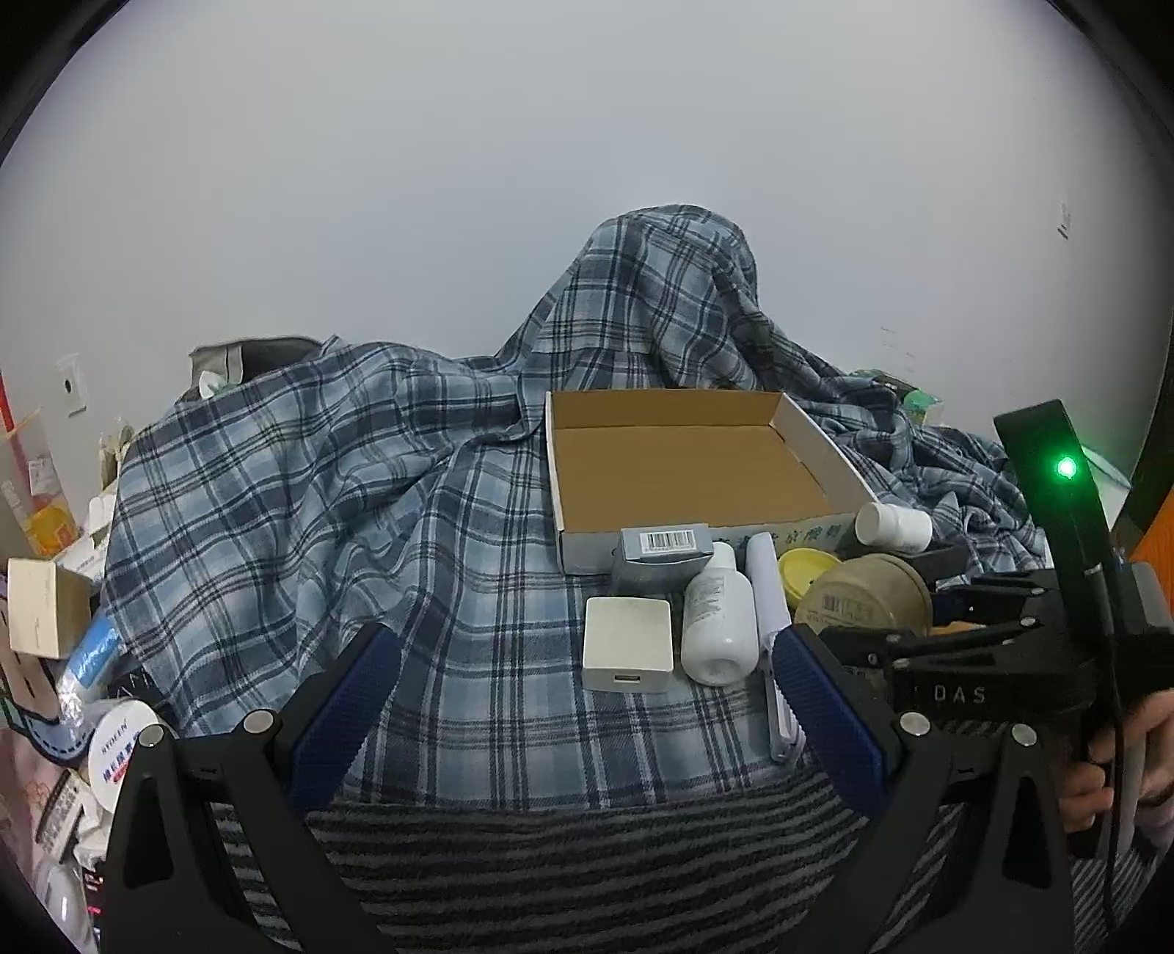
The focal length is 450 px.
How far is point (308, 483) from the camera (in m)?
0.30
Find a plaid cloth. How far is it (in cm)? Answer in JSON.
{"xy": [310, 478], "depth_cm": 30.1}
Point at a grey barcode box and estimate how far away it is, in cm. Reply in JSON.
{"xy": [662, 559], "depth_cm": 22.1}
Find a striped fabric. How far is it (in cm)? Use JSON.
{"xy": [588, 867], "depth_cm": 11.5}
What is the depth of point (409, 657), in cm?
20.2
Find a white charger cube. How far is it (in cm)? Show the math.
Location: (629, 643)
Opposite edges: (582, 645), (673, 645)
Apparent size = 673 - 582 = 91 px
Real size ≈ 4.5 cm
Distance = focal length * real size / apparent size = 450 * 4.5 / 91 = 22.3 cm
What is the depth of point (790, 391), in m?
0.44
